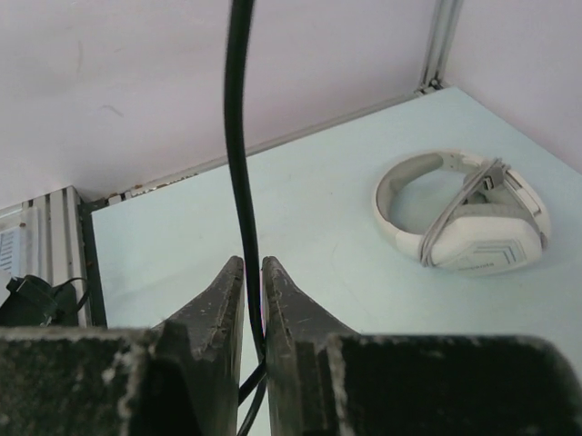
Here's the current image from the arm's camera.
Measured along the approach axis, the fingertips are short of the white headphones located at [486, 236] by 0.170m.
The horizontal offset in the image from the tool tip to the white headphones located at [486, 236] is 0.253m right.
